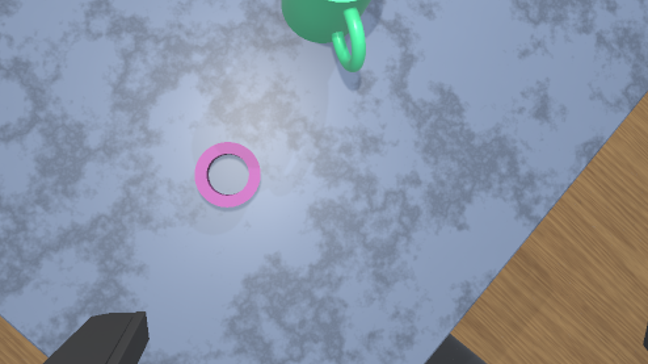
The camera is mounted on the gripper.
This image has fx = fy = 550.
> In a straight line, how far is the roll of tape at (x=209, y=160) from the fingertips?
Looks like 34.4 cm.
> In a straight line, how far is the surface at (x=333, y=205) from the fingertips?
Looks like 35.8 cm.
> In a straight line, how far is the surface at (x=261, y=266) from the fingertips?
Looks like 35.9 cm.
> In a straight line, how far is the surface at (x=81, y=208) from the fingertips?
Looks like 38.9 cm.
